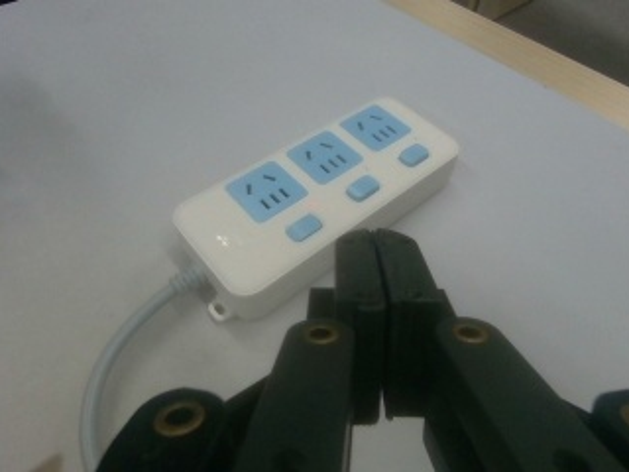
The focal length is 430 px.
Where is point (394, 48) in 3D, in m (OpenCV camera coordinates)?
(0.071, -0.166, 0.373)

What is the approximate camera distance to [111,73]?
346mm

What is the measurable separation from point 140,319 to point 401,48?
31.0 cm

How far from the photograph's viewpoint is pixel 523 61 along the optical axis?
0.40 metres

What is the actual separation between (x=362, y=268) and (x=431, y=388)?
2.9cm

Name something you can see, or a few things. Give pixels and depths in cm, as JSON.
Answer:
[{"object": "strip", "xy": [315, 201], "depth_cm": 23.2}, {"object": "switch", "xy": [303, 229], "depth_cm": 22.2}]

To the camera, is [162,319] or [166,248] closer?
[162,319]

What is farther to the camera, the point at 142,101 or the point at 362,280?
the point at 142,101

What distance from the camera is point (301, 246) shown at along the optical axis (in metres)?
0.22

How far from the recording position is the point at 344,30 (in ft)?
1.28

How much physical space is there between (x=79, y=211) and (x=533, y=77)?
1.263 ft

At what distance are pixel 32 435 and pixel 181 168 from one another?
6.58 inches

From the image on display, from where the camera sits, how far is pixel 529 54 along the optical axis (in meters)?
0.41

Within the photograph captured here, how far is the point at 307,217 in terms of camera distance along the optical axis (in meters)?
0.23

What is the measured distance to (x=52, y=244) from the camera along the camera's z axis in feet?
0.82

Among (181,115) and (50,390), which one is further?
(181,115)

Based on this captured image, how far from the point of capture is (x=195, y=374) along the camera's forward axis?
0.21 m

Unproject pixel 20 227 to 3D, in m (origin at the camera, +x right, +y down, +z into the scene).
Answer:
(-0.173, -0.005, 0.258)
